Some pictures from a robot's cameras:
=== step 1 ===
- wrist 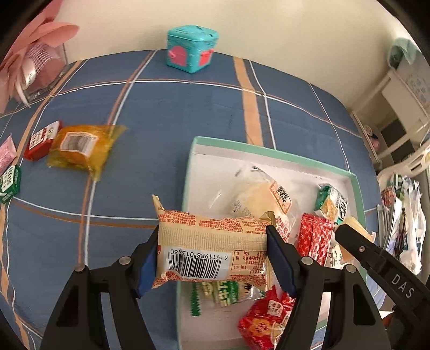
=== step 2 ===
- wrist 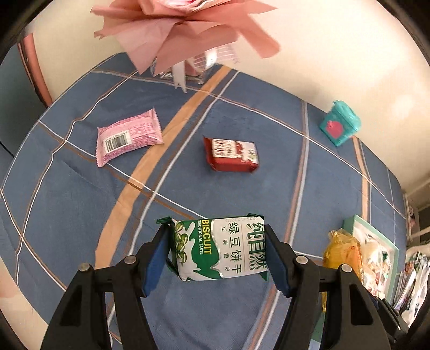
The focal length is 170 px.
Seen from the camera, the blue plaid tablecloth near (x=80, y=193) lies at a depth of 17.1 cm.
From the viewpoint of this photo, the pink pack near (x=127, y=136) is 19.5 cm away.
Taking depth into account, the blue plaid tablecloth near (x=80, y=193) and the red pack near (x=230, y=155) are 21.7 cm apart.
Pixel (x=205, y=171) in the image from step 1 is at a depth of 18.5 cm.
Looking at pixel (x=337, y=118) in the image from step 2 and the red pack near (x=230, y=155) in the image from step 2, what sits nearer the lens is the red pack near (x=230, y=155) in the image from step 2.
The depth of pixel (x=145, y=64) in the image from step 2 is 18.0 cm.
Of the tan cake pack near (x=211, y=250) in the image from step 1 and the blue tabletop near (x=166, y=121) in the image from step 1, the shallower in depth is the tan cake pack.
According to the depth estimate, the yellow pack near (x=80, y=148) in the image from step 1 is 12.6 cm from the camera.
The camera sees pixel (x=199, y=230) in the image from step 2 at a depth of 9.7 cm.
